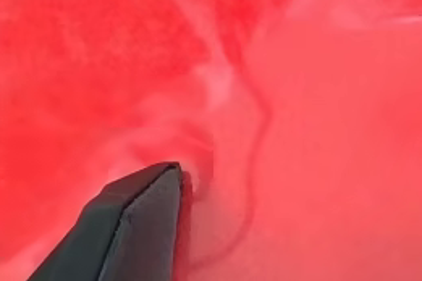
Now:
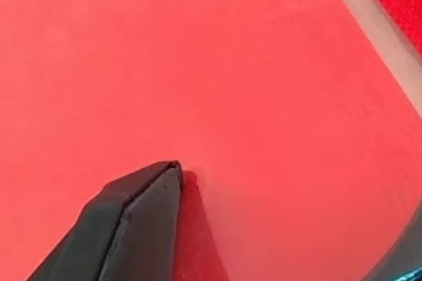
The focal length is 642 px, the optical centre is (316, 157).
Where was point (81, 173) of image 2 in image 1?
[205, 156]
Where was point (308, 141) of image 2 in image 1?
out of view
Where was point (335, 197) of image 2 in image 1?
out of view
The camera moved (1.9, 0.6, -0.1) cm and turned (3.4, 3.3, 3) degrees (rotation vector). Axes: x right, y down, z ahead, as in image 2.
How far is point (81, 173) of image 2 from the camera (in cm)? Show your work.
Match in image 1: (205, 156)
Lens distortion: small
With the camera's turn undone = (205, 156) rotated by (-3.4, -3.3, -3) degrees = (167, 201)
Parallax in x = 167 - 81 = 86 px
Pixels from centre = 167 - 316 = -149 px
Depth = (focal length * move right - pixels from centre * move ahead) / parallax = (642 * 1.9 - (-149) * (-0.1)) / 86 = (1219.8 - 14.9) / 86 = 1204.9 / 86 = 14.0 cm
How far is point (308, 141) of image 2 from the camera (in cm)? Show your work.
Match in image 1: out of view, so can't triangulate
Estimated depth: about 13.5 cm
